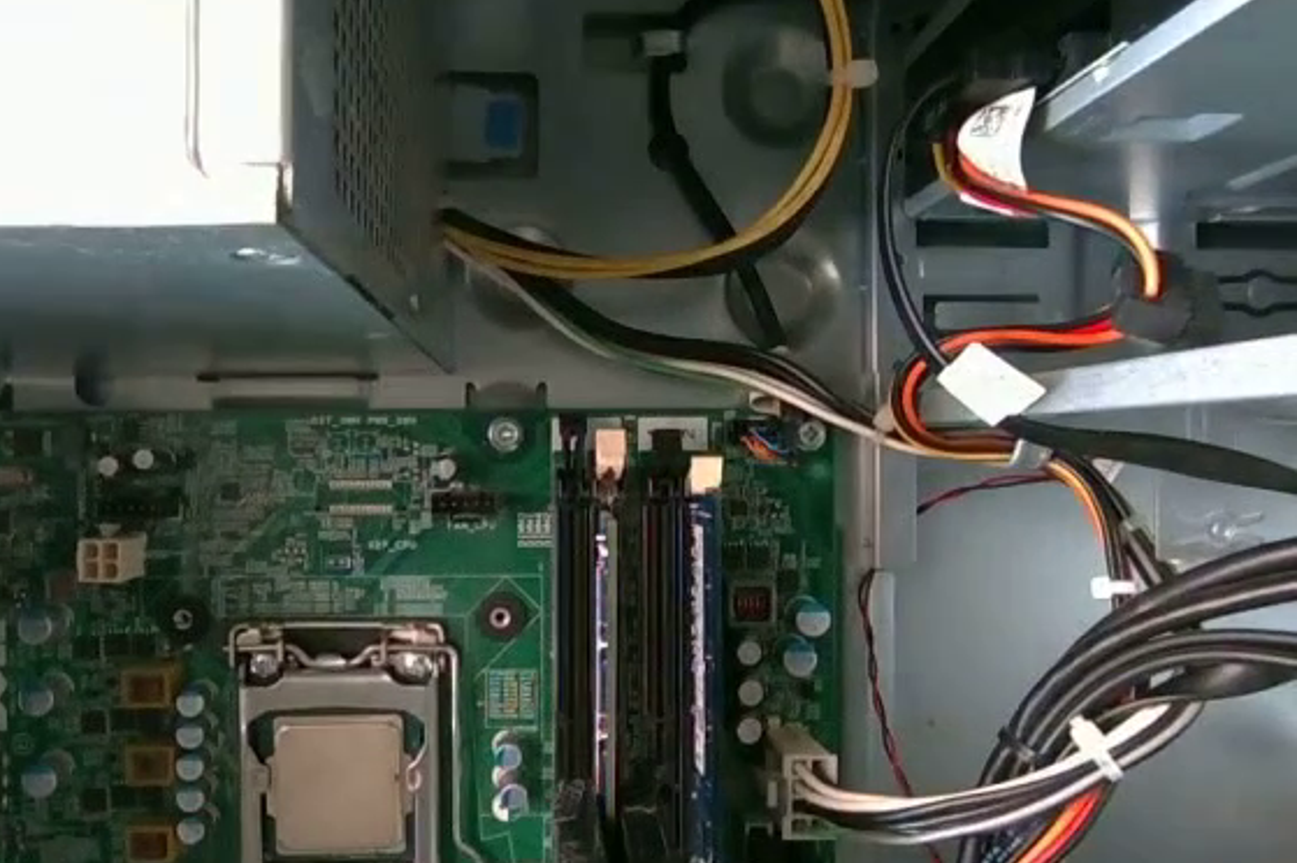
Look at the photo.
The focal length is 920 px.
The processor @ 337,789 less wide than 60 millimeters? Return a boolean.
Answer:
true
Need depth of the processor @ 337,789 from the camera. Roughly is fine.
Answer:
0.21 meters
